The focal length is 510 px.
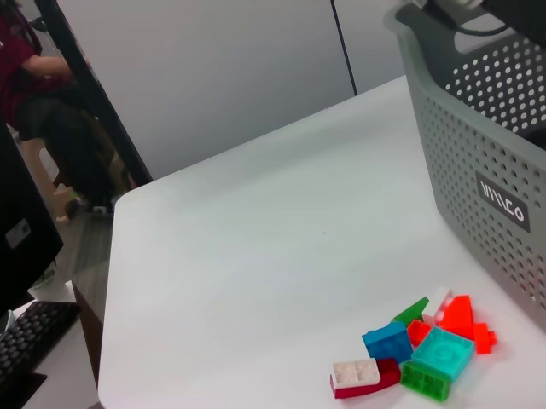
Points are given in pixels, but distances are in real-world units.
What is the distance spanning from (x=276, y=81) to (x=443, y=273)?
52.5 cm

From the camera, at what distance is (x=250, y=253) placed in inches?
21.70

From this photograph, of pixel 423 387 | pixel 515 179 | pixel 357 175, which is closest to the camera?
pixel 515 179

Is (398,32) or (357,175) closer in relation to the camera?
(398,32)

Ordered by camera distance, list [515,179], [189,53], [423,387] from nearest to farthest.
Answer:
[515,179]
[423,387]
[189,53]

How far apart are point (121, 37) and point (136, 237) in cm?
32.3

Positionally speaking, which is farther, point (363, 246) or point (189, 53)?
point (189, 53)

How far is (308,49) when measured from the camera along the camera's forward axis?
2.800ft

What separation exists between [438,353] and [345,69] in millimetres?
618

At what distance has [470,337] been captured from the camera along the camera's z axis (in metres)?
0.372

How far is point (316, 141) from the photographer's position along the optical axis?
2.328ft

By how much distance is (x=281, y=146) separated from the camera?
0.731 meters

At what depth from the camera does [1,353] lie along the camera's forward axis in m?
0.858

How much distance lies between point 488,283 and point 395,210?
5.38 inches

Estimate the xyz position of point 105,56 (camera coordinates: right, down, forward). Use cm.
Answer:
(-26.3, -23.0, 79.2)

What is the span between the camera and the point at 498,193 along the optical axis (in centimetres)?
32.7

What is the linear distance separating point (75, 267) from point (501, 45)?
6.825 ft

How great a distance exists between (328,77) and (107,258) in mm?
1579

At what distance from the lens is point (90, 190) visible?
2.460m

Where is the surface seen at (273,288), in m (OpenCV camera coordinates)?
(-0.005, 0.077, 0.493)

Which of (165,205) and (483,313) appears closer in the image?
(483,313)

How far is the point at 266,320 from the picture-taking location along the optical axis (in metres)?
0.462

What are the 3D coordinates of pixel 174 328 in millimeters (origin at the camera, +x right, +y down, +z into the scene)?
(-99, 115, 495)
